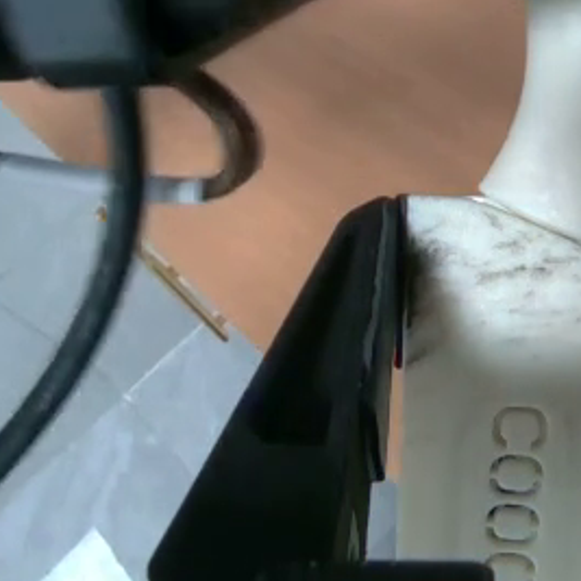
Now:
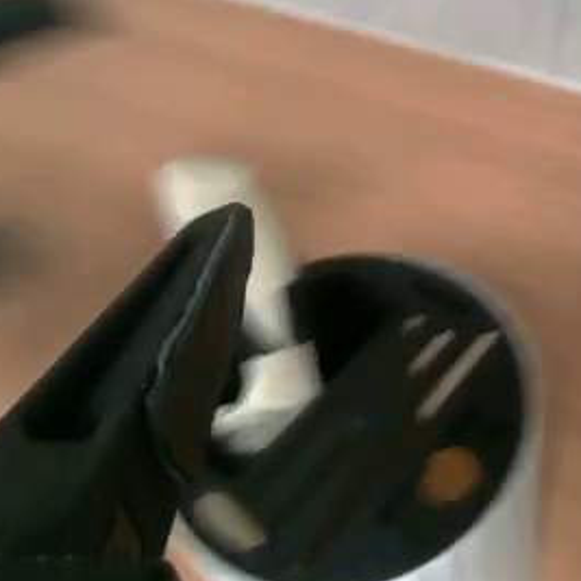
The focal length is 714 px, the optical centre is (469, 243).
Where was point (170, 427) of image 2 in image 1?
on the gripper
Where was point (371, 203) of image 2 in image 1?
out of view
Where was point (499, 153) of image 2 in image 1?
out of view
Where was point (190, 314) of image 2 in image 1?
on the gripper
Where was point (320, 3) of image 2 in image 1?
out of view
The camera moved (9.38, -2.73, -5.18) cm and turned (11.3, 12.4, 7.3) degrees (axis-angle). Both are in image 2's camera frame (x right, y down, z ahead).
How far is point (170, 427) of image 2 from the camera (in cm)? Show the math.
Match in image 1: it moves with the camera, so can't triangulate
Depth by eye ≈ 8.3 cm
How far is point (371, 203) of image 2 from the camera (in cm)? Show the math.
Match in image 1: out of view, so can't triangulate
Depth by eye ≈ 65.3 cm
